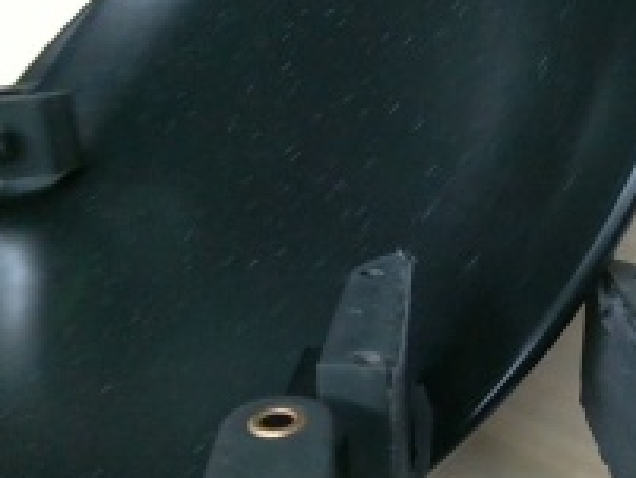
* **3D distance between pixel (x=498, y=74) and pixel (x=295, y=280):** 71 mm
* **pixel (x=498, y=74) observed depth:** 158 mm
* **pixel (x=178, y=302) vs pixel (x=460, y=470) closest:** pixel (x=460, y=470)
